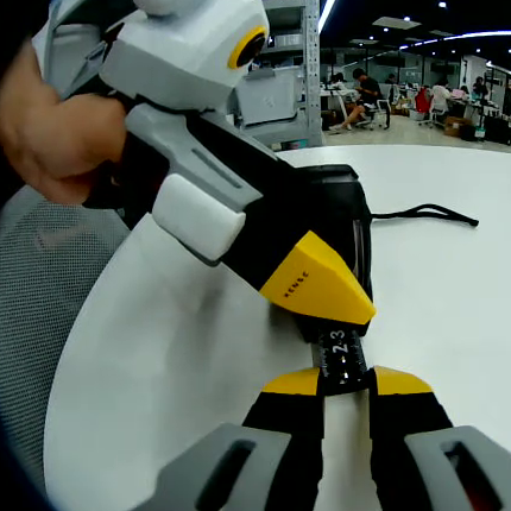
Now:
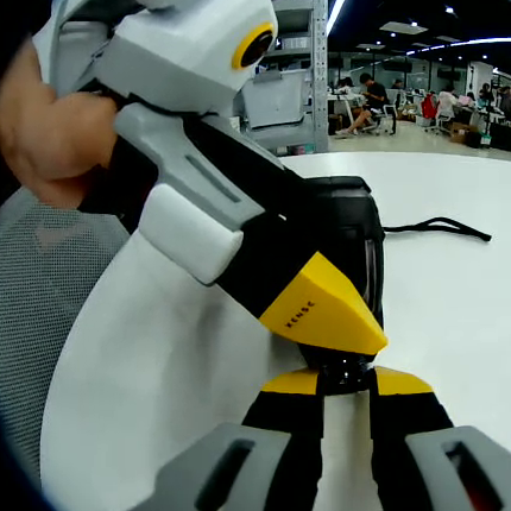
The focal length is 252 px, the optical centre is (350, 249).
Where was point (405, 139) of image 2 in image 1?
[399, 133]
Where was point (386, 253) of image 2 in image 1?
[374, 235]
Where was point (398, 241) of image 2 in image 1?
[387, 228]
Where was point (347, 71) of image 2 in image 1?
[340, 67]
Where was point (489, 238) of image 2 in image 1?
[476, 223]
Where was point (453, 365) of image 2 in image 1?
[442, 342]
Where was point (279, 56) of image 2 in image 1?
[272, 53]
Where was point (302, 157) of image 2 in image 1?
[296, 151]
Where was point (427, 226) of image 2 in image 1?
[415, 213]
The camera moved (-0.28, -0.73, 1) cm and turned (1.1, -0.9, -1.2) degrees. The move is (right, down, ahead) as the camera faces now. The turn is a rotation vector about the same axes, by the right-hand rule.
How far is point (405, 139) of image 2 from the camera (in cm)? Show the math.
Same point in image 1: (399, 133)
Lens distortion: too large to triangulate
Estimated depth ≈ 385.9 cm
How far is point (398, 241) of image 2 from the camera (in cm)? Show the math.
Same point in image 1: (387, 228)
Lens distortion: small
Corrected for the turn = (387, 228) rotated by (-1.1, 0.9, 1.2) degrees = (391, 234)
Shift in x = 391 − 398 = -7 px, too small to triangulate
Estimated depth ≈ 22.7 cm
